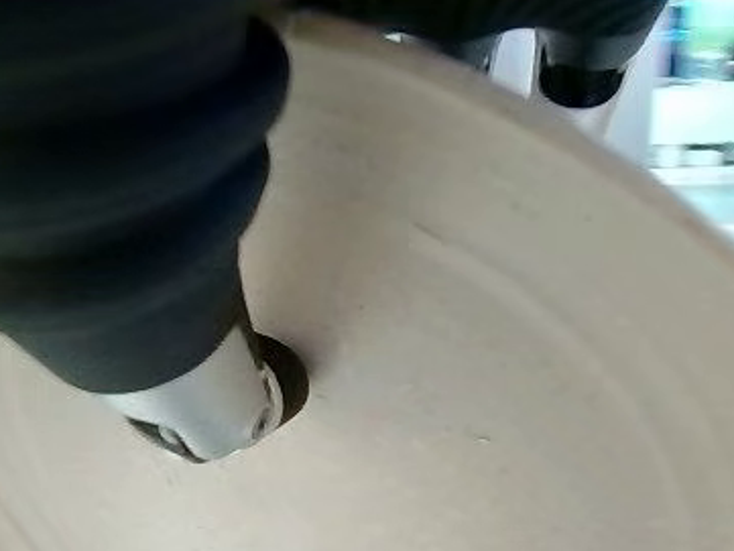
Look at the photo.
Which object lies further away from the lens, the surface at [617, 37] or the surface at [210, 308]?
[1] the surface at [617, 37]
[2] the surface at [210, 308]
-> 1
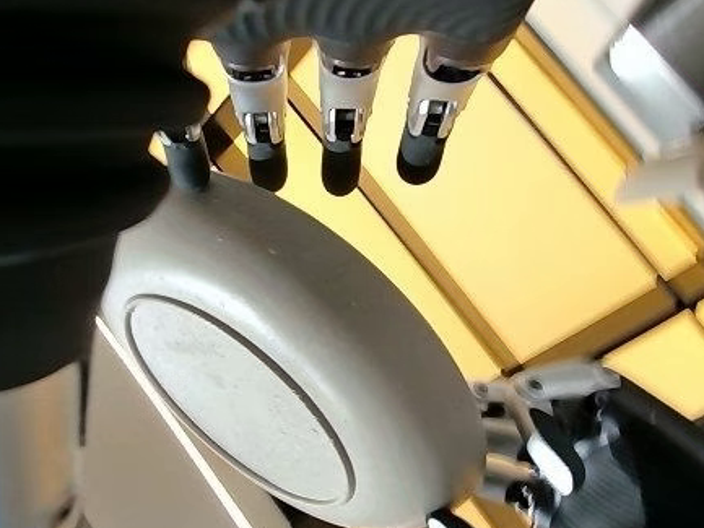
Which object lies further away from the lens, the surface at [298, 23] or the surface at [688, 522]?
[1] the surface at [688, 522]
[2] the surface at [298, 23]
-> 1
